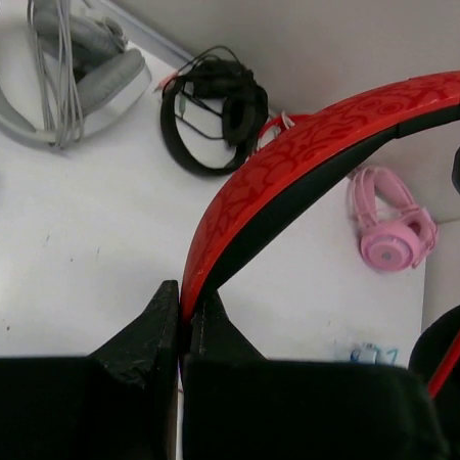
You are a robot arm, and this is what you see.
Is it false that the earcup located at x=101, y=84 is bigger than the headphones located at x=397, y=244 in real life? Format: JSON
Answer: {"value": "yes"}
If this photo were flipped left-to-right, would the earcup be to the left or right of the headphones? Format: JSON
Answer: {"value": "right"}
After img = np.flipud(img), which side of the headphones is the earcup on, right or left? Format: JSON
Answer: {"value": "left"}
Is the statement that the headphones outsizes the earcup in real life untrue? Format: JSON
Answer: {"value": "no"}
If the camera's view of one object were obstructed by the other after lining them up, which would be getting obstructed, the headphones or the earcup? Format: JSON
Answer: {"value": "the headphones"}
Does the headphones miss out on being the more distant of it and the earcup from the lens? Format: JSON
Answer: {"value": "no"}
